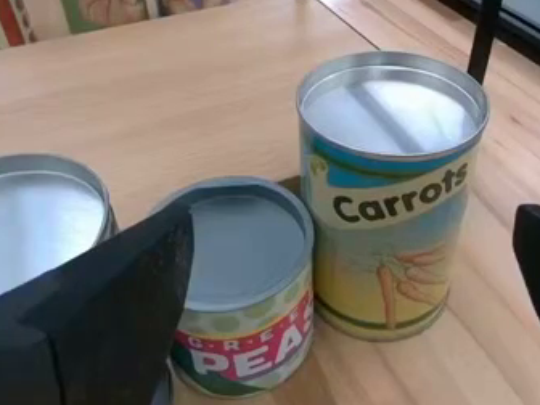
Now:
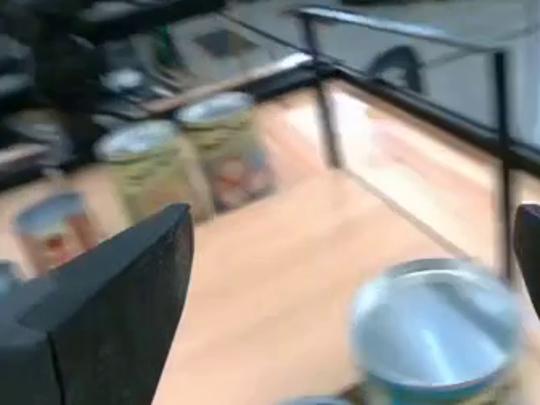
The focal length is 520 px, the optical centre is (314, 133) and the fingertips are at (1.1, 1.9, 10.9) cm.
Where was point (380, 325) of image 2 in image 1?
[331, 104]
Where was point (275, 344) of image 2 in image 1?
[210, 133]
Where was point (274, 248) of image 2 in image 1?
[221, 50]
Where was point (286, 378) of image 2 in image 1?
[219, 162]
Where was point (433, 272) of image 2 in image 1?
[397, 68]
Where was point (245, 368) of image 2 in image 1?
[175, 148]
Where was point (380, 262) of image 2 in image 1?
[339, 56]
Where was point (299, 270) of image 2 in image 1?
[246, 73]
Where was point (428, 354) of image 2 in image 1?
[380, 132]
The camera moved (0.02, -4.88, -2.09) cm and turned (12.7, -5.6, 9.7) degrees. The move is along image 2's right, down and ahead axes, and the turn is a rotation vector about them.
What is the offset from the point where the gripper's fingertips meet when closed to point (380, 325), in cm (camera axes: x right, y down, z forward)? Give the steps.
In image 1: (331, 104)
Lens distortion: small
Corrected for the turn = (331, 104) rotated by (-12.7, 5.6, -9.7) degrees = (387, 213)
Parallax in y = 213 - 325 = -112 px
Pixels from centre = 213 - 133 = 80 px
Depth = (focal length * move down - pixels from centre * move ahead) / parallax = (520 * (-4.88) - 80 * (-2.09)) / (-112) = (-2537.6 - (-167.2)) / (-112) = -2370.4 / (-112) = 21.2 cm
Right of the camera = (x - centre x) * depth / focal length = (380 - 314) * 21.2 / 520 = 2.7 cm
Down from the camera = (y - centre y) * depth / focal length = (325 - 133) * 21.2 / 520 = 7.8 cm
From the fingertips = (right, down, depth) - fingertips = (2.7, 7.8, 21.2) - (1.1, 1.9, 10.9) = (1.6, 5.9, 10.3) cm
If I closed now, would that point be between the fingertips? no
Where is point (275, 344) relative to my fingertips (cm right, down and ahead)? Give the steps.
In image 1: (210, 133)
Lens distortion: small
Corrected for the turn = (210, 133) rotated by (-12.7, 5.6, -9.7) degrees = (271, 263)
Parallax in y = 263 - 344 = -81 px
Pixels from centre = 263 - 133 = 130 px
Depth = (focal length * move down - pixels from centre * move ahead) / parallax = (520 * (-4.88) - 130 * (-2.09)) / (-81) = (-2537.6 - (-271.7)) / (-81) = -2265.9 / (-81) = 28.0 cm
Right of the camera = (x - centre x) * depth / focal length = (275 - 314) * 28.0 / 520 = -2.1 cm
Down from the camera = (y - centre y) * depth / focal length = (344 - 133) * 28.0 / 520 = 11.4 cm
From the fingertips = (right, down, depth) - fingertips = (-2.1, 11.4, 28.0) - (1.1, 1.9, 10.9) = (-3.2, 9.5, 17.1) cm
If I closed now, would that point be between the fingertips? no
